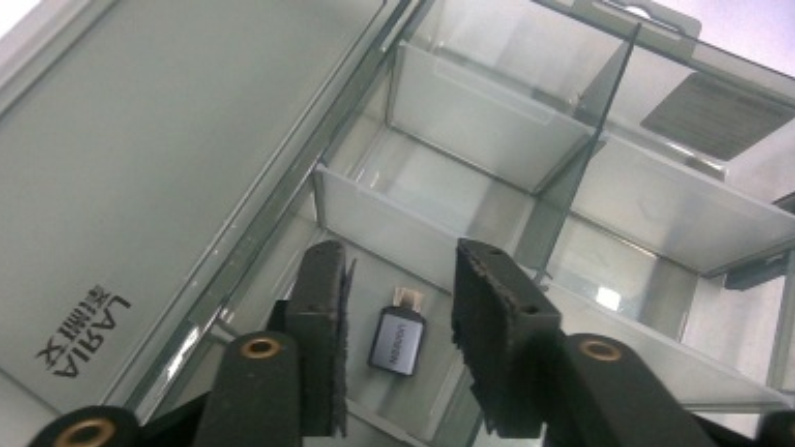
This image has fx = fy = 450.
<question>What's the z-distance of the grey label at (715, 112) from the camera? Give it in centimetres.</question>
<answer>15.3 centimetres.</answer>
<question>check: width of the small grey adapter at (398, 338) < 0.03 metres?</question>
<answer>Yes.</answer>
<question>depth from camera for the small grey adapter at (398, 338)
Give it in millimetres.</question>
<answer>139 millimetres.</answer>
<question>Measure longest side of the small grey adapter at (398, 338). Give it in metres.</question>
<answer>0.027 metres.</answer>
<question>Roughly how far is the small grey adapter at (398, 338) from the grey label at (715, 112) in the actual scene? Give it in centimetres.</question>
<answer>13.3 centimetres.</answer>
